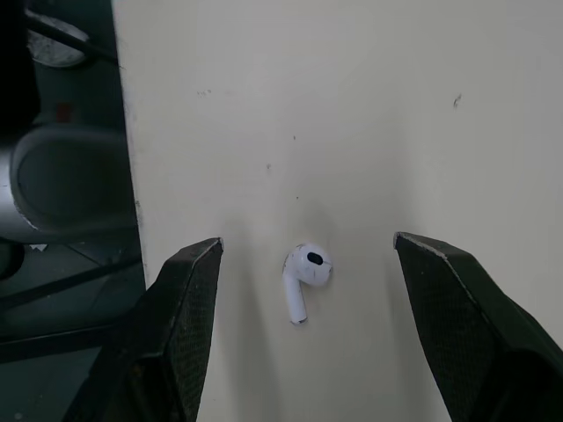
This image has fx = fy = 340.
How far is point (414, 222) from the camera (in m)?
0.13
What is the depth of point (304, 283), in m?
0.13
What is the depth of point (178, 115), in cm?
13.0
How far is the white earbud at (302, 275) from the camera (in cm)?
12.9
